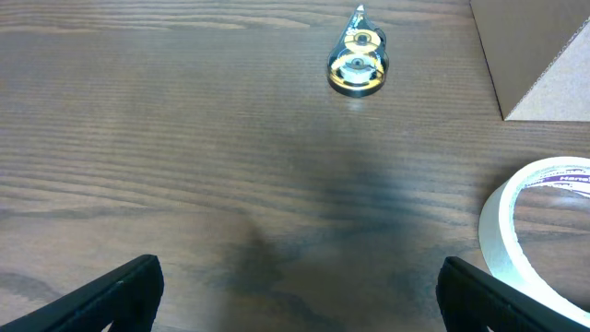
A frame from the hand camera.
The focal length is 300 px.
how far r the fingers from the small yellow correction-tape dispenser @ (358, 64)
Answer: approx. 0.178 meters
